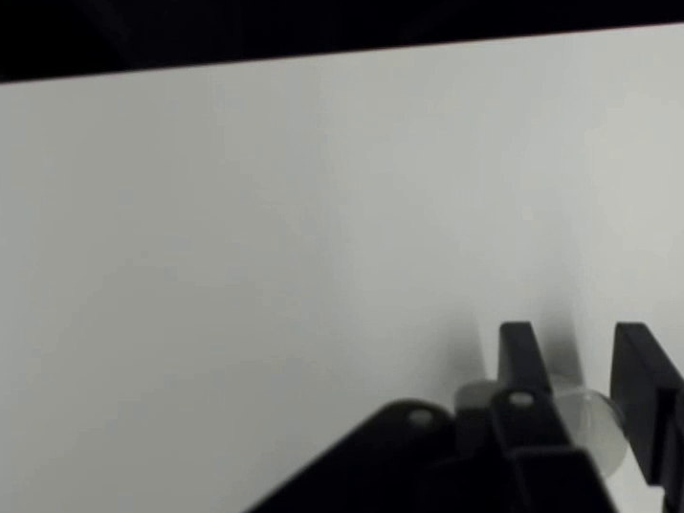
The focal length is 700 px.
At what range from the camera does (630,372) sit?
14.3cm

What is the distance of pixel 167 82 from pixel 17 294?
2.63 inches

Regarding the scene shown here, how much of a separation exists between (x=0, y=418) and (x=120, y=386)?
30 millimetres

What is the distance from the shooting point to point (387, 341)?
189 millimetres

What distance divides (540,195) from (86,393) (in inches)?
5.14

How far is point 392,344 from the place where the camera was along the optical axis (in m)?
0.19

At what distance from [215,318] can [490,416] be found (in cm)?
9.3

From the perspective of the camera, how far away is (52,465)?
0.19m

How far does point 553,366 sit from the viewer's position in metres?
0.19

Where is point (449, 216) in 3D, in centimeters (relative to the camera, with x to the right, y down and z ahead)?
(3.0, -1.1, 19.1)

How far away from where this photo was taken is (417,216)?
192mm

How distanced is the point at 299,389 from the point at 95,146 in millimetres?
83

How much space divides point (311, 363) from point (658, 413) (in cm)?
9.3

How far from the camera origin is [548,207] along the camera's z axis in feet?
0.63

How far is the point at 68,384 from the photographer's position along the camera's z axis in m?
0.19

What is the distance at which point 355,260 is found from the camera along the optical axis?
191mm

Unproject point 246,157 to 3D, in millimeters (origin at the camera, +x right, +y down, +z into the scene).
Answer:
(-25, -26, 195)

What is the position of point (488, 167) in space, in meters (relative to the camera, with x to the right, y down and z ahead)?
(0.041, -0.025, 0.192)
